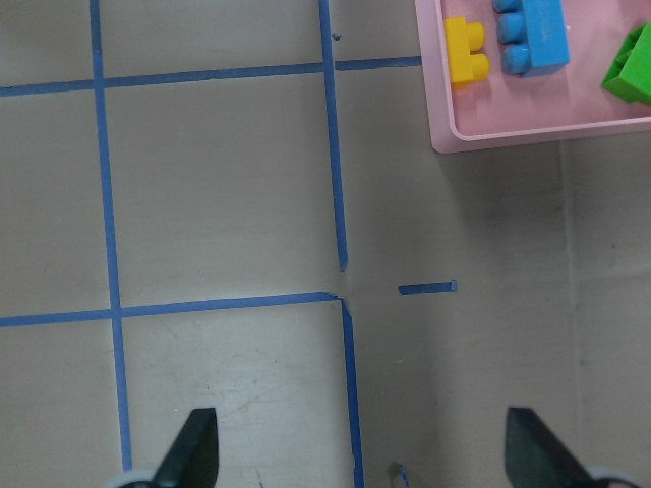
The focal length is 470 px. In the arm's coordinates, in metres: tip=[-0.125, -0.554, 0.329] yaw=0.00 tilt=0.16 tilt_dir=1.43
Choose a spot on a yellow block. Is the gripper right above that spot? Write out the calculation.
Yellow block: pixel (464, 38)
Where the gripper would land: (336, 314)
Gap right in the picture ≈ 0.129 m
Gap up in the picture ≈ 0.272 m
Picture right, in the arm's axes = (cos(yaw), sin(yaw)) = (cos(0.00), sin(0.00)) = (1.000, 0.000)
Picture up, in the arm's axes = (-sin(yaw), cos(yaw)) = (0.000, 1.000)
Move = gap right × picture right + gap up × picture up = 0.129 × (1.000, 0.000) + 0.272 × (0.000, 1.000) = (0.129, 0.272) m
Target = tip + move = (-0.125, -0.554) + (0.129, 0.272) = (0.004, -0.282) m
Distance to move = √(0.129² + 0.272²) = 0.301 m
Lined up (within 0.02 m)? 0.301 ≥ 0.02, so no
